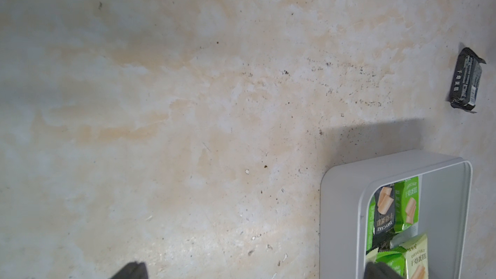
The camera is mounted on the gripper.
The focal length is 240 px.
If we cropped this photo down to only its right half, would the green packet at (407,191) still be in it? yes
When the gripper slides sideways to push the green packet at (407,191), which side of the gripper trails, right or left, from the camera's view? left
